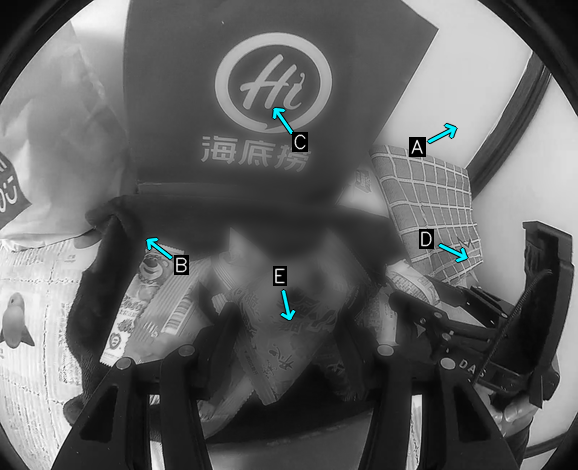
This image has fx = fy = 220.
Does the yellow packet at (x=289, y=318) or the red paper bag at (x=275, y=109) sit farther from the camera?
The red paper bag is further.
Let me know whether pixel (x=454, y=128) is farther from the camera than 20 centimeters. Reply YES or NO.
YES.
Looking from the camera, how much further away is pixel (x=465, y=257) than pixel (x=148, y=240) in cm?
The gap is 12.8 centimeters.
